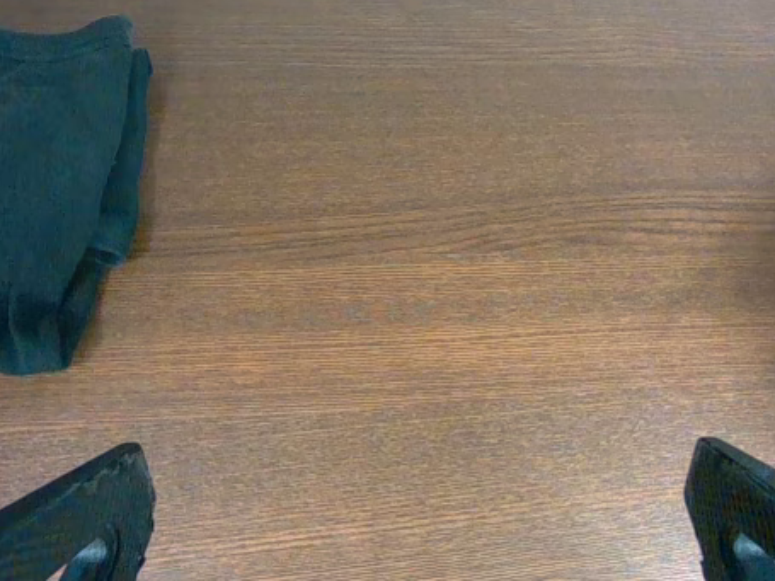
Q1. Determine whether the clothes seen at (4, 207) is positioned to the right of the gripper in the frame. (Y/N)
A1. N.

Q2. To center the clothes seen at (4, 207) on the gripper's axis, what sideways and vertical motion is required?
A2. Left 24.7 cm / down 3.3 cm.

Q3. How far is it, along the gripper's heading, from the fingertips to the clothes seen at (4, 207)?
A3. 23.5 cm.

